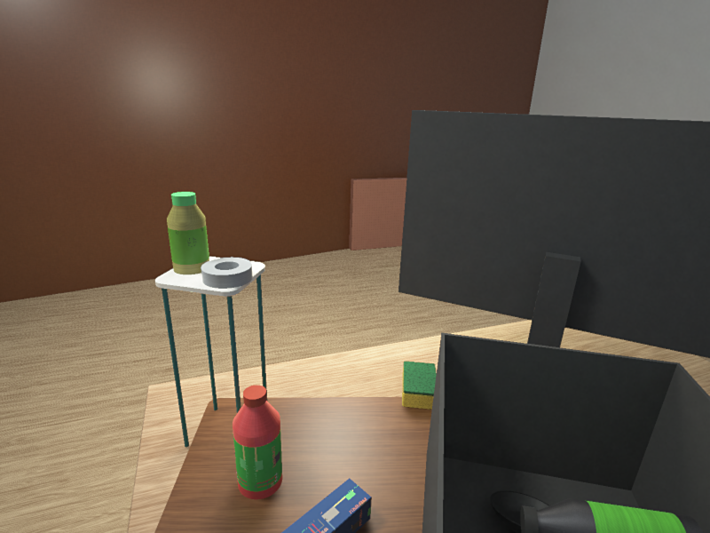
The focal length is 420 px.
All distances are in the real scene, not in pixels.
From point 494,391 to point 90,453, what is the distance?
1.501 m

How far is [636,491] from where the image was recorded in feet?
1.958

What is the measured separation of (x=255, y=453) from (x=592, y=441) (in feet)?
1.545

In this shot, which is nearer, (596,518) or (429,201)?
(596,518)

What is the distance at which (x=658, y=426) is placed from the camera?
0.561m

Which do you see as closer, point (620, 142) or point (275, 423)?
point (275, 423)

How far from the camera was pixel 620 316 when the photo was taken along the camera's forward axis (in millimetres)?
734

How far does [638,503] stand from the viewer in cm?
58.9

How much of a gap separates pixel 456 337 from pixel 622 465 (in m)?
0.306

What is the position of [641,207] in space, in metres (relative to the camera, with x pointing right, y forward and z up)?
(0.457, 0.670, 0.094)

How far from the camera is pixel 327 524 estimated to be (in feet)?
1.666

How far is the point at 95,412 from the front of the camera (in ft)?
5.452

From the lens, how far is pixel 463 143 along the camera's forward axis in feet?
2.464

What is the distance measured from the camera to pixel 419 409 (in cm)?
76.4

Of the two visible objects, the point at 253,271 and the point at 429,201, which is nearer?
the point at 253,271

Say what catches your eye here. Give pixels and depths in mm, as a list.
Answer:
- bottle [257, 445]: 549 mm
- monitor [564, 223]: 724 mm
- sponge [418, 385]: 773 mm

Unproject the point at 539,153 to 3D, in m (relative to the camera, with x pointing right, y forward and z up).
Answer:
(0.310, 0.706, 0.190)

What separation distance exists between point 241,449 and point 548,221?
0.609 metres
